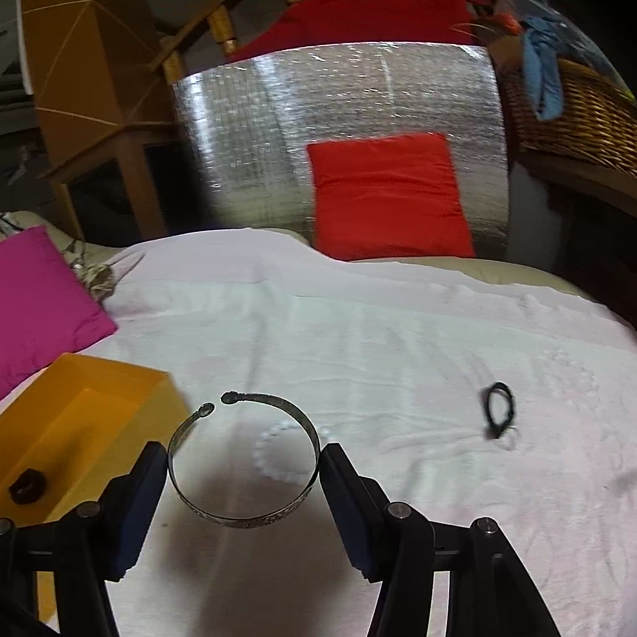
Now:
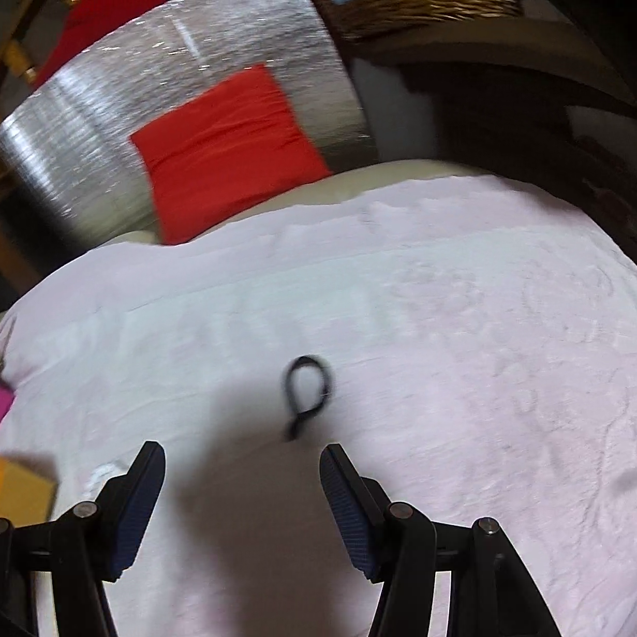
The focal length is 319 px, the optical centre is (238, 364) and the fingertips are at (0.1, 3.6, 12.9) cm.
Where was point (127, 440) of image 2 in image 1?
[314, 404]
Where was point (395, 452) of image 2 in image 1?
[550, 467]
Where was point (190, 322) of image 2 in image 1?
[377, 328]
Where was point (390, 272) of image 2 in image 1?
[542, 350]
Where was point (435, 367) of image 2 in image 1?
[571, 422]
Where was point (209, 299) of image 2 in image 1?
[392, 315]
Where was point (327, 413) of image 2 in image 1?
[512, 429]
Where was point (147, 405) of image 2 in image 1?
[336, 380]
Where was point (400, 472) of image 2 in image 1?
[554, 481]
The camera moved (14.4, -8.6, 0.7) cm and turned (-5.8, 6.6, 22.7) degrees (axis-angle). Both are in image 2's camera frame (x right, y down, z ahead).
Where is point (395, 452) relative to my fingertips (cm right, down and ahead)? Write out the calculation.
Same point in image 1: (550, 467)
Lens distortion: too large to triangulate
Depth by eye ≈ 17.3 cm
Right of the camera ≈ 9.5 cm
Down from the camera ≈ 5.3 cm
From the fingertips = (right, down, depth) - fingertips = (9.5, 5.3, 17.3) - (0.1, 3.6, 12.9) = (9.4, 1.7, 4.4) cm
Between the fingers? no
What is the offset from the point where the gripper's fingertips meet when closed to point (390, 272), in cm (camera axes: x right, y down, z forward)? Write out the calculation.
Same point in image 1: (542, 350)
Lens distortion: too large to triangulate
Depth by eye ≈ 26.4 cm
Right of the camera ≈ 14.1 cm
Down from the camera ≈ -8.6 cm
From the fingertips = (right, down, depth) - fingertips = (14.1, -8.6, 26.4) - (0.1, 3.6, 12.9) = (14.0, -12.2, 13.5) cm
Between the fingers? no
